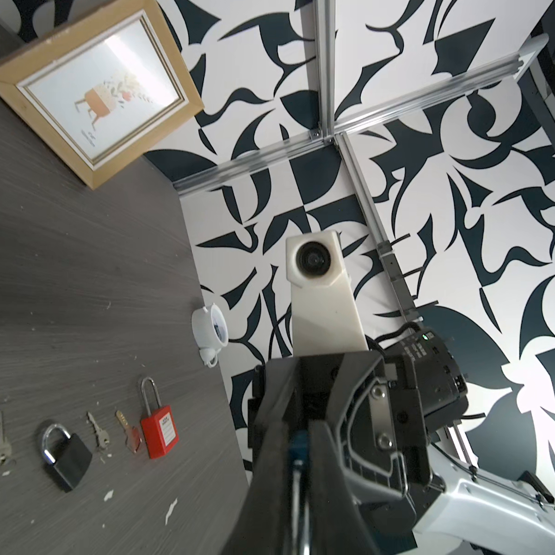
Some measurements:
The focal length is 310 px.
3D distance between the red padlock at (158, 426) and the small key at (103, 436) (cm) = 7.3
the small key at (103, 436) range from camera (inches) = 12.3
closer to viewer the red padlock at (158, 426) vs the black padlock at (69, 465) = black padlock
